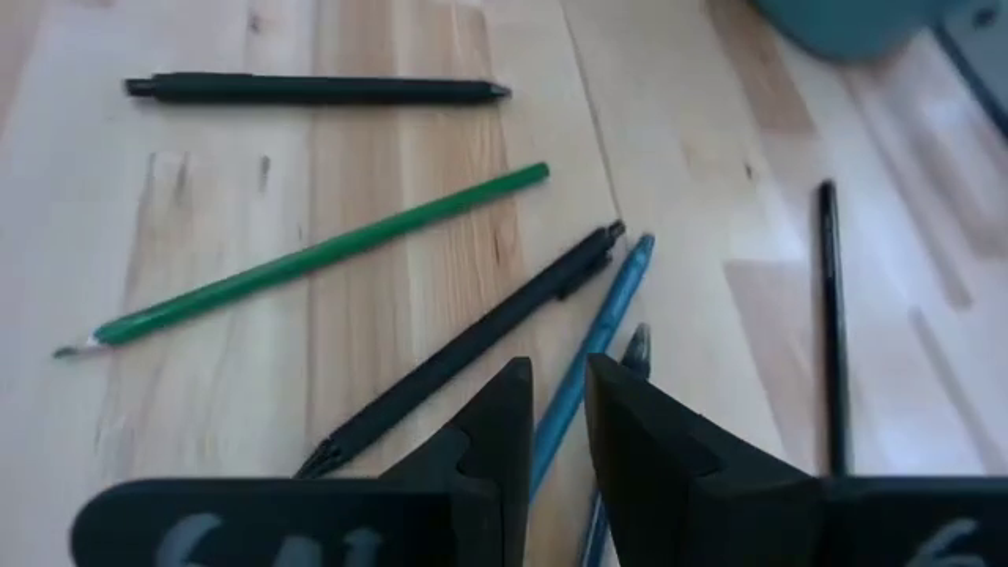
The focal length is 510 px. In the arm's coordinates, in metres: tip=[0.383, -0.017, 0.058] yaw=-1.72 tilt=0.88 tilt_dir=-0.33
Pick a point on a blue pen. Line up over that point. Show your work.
Blue pen: pixel (564, 402)
Where the gripper would land: (499, 443)
Gap right in the picture ≈ 0.021 m
Gap up in the picture ≈ 0.013 m
Picture right, in the arm's axes = (cos(yaw), sin(yaw)) = (cos(-1.72), sin(-1.72)) = (-0.149, -0.989)
Picture up, in the arm's axes = (-sin(yaw), cos(yaw)) = (0.989, -0.149)
Move = gap right · picture right + gap up · picture up = 0.021 · (-0.149, -0.989) + 0.013 · (0.989, -0.149) = (0.010, -0.023) m
Target = tip + move = (0.383, -0.017) + (0.010, -0.023) = (0.393, -0.040) m
Distance to move = √(0.010² + (-0.023)²) = 0.025 m
Already lined up (within 0.02 m)? 0.025 ≥ 0.02, so no
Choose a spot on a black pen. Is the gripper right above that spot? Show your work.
Black pen: pixel (174, 87)
Where the gripper would land: (499, 443)
Gap right in the picture ≈ -0.127 m
Gap up in the picture ≈ 0.119 m
Picture right, in the arm's axes = (cos(yaw), sin(yaw)) = (cos(-1.72), sin(-1.72)) = (-0.149, -0.989)
Picture up, in the arm's axes = (-sin(yaw), cos(yaw)) = (0.989, -0.149)
Move = gap right · picture right + gap up · picture up = -0.127 · (-0.149, -0.989) + 0.119 · (0.989, -0.149) = (0.137, 0.108) m
Target = tip + move = (0.383, -0.017) + (0.137, 0.108) = (0.520, 0.091) m
Distance to move = √(0.137² + 0.108²) = 0.174 m
Lined up (within 0.02 m)? 0.174 ≥ 0.02, so no
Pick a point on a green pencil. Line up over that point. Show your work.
Green pencil: pixel (137, 323)
Where the gripper would land: (499, 443)
Gap right in the picture ≈ -0.113 m
Gap up in the picture ≈ 0.029 m
Picture right, in the arm's axes = (cos(yaw), sin(yaw)) = (cos(-1.72), sin(-1.72)) = (-0.149, -0.989)
Picture up, in the arm's axes = (-sin(yaw), cos(yaw)) = (0.989, -0.149)
Move = gap right · picture right + gap up · picture up = -0.113 · (-0.149, -0.989) + 0.029 · (0.989, -0.149) = (0.046, 0.107) m
Target = tip + move = (0.383, -0.017) + (0.046, 0.107) = (0.429, 0.090) m
Distance to move = √(0.046² + 0.107²) = 0.116 m
Already lined up (within 0.02 m)? 0.116 ≥ 0.02, so no
